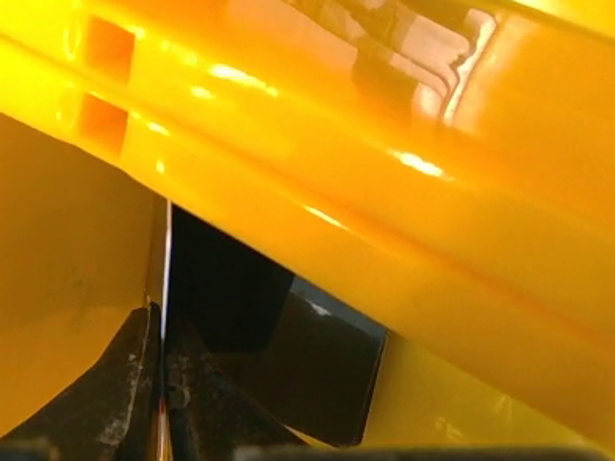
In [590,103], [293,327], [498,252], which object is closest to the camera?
[498,252]

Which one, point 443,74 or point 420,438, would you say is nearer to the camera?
point 443,74

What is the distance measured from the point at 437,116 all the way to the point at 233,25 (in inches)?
0.98

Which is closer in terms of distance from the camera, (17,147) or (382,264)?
(382,264)

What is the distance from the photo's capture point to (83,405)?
0.288 feet

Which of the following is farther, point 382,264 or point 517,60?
point 517,60

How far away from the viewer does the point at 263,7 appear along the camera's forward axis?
0.09 metres

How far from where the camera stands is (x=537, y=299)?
0.07 metres

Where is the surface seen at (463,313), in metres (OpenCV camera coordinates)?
(0.015, 0.008, 0.073)

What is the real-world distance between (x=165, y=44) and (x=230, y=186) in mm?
17

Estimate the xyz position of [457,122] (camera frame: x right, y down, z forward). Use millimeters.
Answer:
(15, -11, 74)

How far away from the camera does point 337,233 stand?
0.07 metres

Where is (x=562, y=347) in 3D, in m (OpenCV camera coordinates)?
(0.024, 0.011, 0.070)

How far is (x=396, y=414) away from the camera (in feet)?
0.55

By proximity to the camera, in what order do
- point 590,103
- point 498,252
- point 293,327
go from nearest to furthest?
point 498,252 → point 590,103 → point 293,327

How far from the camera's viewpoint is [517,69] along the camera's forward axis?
98 mm

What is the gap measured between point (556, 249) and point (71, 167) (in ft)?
0.26

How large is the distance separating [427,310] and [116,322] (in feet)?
0.30

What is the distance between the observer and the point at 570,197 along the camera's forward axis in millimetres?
67

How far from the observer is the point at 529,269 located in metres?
0.07

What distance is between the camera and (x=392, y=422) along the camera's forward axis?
0.17 metres
